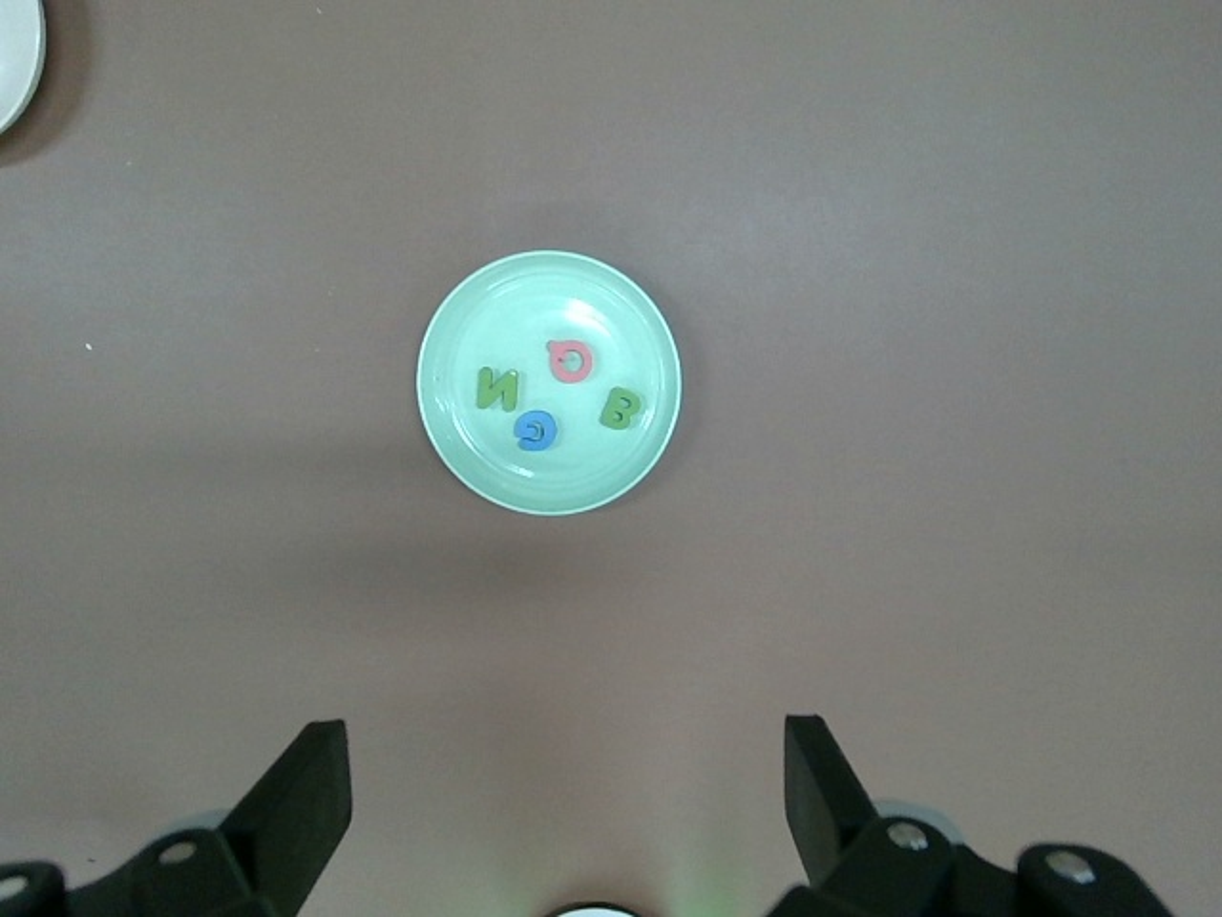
1. For grasp planning: is the width of the light green plate at (548,381) more than 380 millimeters? Reply YES or NO.
NO
2. From the light green plate at (548,381) to the green p-like letter at (493,390): what is the 3D move in camera-relative left/right, up/down and forward/back? Use mm.
left 43; down 7; forward 1
